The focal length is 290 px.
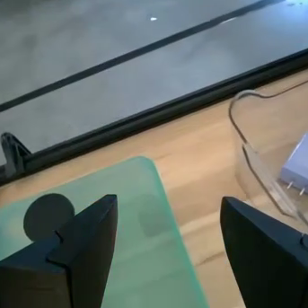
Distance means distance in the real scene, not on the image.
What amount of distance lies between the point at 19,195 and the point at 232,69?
147.4cm

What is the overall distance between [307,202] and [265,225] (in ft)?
0.921

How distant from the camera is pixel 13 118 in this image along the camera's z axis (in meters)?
1.699

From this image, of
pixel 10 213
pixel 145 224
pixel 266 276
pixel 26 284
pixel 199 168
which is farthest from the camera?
pixel 199 168

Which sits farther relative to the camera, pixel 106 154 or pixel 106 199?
pixel 106 154

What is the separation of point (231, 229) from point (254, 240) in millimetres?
15

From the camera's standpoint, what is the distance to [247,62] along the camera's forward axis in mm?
1634

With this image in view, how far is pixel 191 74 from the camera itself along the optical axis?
5.419 feet

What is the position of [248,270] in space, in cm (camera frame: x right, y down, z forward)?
(2.7, 3.3, 8.4)

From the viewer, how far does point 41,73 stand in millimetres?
1893

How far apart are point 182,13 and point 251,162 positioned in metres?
1.880

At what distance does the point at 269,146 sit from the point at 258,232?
313 mm

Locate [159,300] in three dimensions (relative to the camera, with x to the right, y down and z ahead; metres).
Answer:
(0.005, 0.149, 0.293)

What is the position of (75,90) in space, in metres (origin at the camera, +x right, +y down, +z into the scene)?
(-0.479, -0.386, 1.744)

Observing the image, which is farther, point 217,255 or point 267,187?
point 267,187

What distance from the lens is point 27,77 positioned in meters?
1.895

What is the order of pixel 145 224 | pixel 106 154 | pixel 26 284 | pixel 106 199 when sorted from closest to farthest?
pixel 26 284 < pixel 106 199 < pixel 145 224 < pixel 106 154

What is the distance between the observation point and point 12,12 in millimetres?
2393

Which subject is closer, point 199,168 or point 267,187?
point 267,187

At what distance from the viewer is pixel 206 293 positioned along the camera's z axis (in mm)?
290

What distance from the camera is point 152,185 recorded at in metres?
0.314

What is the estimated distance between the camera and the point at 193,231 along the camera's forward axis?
0.325 m

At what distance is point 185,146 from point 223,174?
2.47 inches
